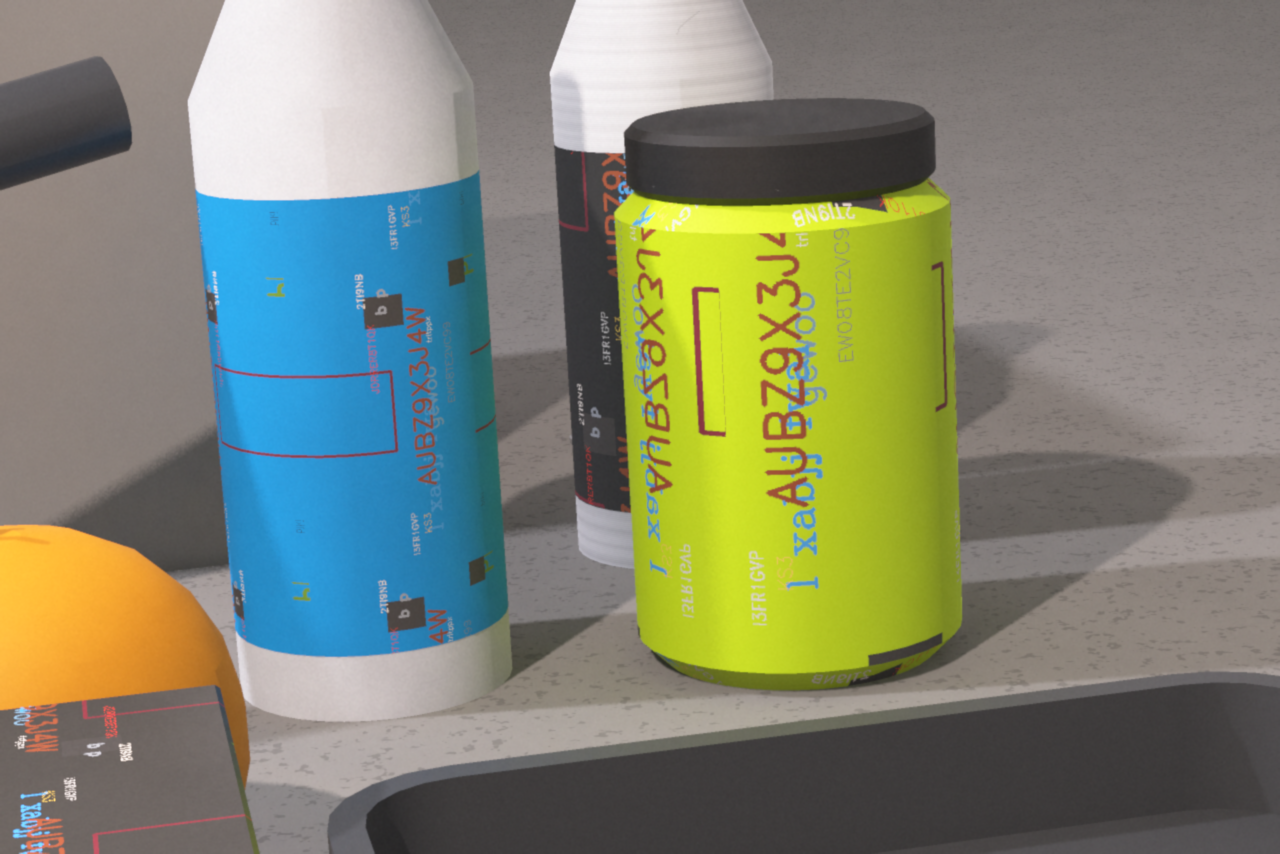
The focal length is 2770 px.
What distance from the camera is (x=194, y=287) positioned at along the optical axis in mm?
723

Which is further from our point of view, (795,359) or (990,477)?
(990,477)

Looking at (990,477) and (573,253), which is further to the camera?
(990,477)

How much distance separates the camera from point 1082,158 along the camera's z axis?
4.587ft

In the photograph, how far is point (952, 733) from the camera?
51.0 cm

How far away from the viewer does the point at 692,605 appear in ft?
2.011

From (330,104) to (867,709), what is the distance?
0.568 feet

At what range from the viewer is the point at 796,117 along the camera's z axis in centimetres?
61.3

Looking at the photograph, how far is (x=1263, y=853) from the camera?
1.647 ft

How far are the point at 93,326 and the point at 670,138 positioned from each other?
0.197 m

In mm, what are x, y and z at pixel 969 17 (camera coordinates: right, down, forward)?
(262, -325, 2197)

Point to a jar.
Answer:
(790,390)

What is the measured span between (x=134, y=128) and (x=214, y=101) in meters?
0.128

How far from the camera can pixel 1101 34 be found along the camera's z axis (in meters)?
2.008

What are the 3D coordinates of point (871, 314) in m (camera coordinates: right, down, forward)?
(0.050, -0.024, 0.593)

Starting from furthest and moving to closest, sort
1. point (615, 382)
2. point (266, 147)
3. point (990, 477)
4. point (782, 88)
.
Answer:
point (782, 88)
point (990, 477)
point (615, 382)
point (266, 147)

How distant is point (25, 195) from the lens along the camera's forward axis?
27.83 inches

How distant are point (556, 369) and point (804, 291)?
1.253 feet
